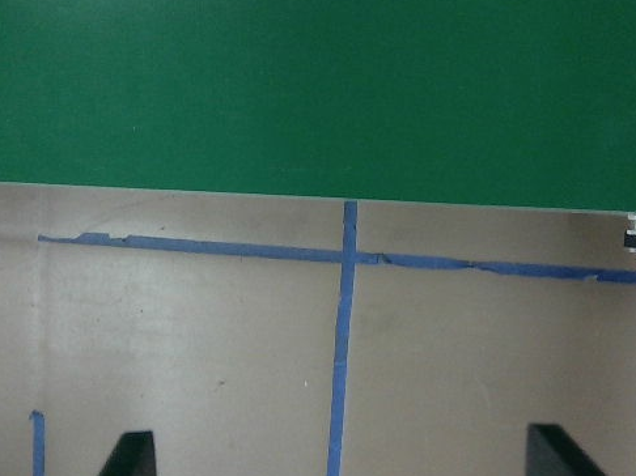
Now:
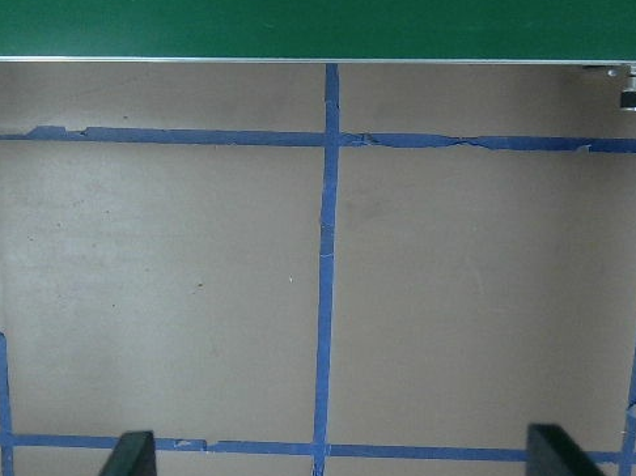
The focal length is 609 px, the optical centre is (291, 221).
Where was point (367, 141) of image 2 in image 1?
[381, 261]
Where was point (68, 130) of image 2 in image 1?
[112, 237]
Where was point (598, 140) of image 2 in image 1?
[606, 271]
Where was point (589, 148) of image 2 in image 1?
[597, 278]
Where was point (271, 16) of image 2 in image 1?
[291, 160]
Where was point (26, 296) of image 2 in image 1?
[65, 382]
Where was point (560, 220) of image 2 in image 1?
[568, 344]
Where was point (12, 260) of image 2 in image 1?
[55, 349]
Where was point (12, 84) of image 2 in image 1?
[65, 194]
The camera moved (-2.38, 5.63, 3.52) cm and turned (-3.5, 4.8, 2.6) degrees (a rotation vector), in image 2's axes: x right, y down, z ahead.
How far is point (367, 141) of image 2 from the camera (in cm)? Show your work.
In image 1: (381, 261)
Lens distortion: small
With the camera's turn undone = (381, 261) rotated by (3.5, -4.8, -2.6) degrees = (330, 221)
Disparity in y = 221 − 141 = 80 px
Pixels from centre = 221 − 221 = 0 px
Depth = (focal length × move down − pixels from centre × move ahead) / disparity = (609 × 5.63 − 0 × 3.52) / 80 = (3428.67 − 0) / 80 = 3428.67 / 80 = 42.9 cm
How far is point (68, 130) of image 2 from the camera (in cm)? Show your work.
In image 1: (112, 237)
Lens distortion: small
With the camera's turn undone = (112, 237) rotated by (3.5, -4.8, -2.6) degrees = (55, 209)
Disparity in y = 209 − 130 = 79 px
Pixels from centre = 209 − 221 = -12 px
Depth = (focal length × move down − pixels from centre × move ahead) / disparity = (609 × 5.63 − (-12) × 3.52) / 79 = (3428.67 − (-42.24)) / 79 = 3470.91 / 79 = 43.9 cm
